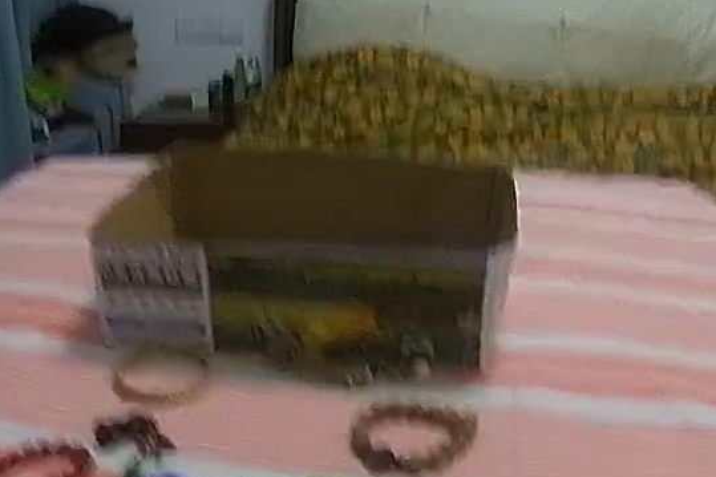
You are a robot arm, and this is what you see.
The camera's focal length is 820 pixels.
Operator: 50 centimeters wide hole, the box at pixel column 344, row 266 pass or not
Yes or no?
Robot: Yes.
